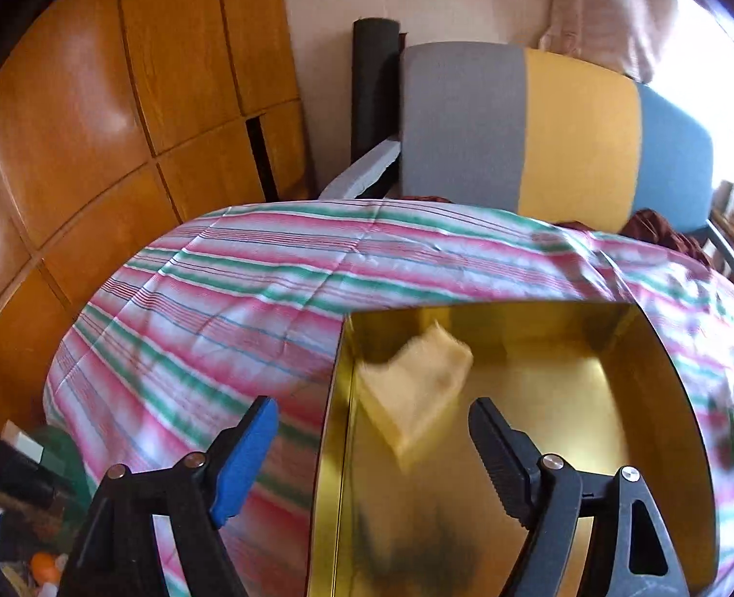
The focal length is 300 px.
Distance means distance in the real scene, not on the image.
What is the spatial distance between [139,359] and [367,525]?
31.5 centimetres

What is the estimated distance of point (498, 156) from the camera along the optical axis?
2.410ft

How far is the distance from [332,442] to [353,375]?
0.229ft

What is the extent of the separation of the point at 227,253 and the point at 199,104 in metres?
0.602

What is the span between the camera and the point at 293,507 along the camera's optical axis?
0.167 metres

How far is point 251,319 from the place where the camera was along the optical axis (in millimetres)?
313

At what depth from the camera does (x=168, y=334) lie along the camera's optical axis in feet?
1.019

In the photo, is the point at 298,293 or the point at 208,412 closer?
the point at 208,412

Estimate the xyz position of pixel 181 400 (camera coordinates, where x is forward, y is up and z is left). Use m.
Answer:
(0.241, -0.098, 0.184)

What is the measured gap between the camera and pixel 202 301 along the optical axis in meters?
0.351

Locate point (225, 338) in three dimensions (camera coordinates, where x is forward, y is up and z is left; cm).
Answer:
(29.6, -4.2, 15.5)

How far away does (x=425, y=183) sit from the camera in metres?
0.873

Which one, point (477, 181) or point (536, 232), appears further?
point (477, 181)

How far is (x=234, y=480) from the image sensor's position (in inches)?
2.70

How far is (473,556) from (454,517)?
0.032 meters

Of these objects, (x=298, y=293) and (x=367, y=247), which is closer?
(x=298, y=293)

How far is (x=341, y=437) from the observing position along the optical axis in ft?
0.615

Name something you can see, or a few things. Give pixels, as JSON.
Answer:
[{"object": "gold tin", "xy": [665, 366]}]
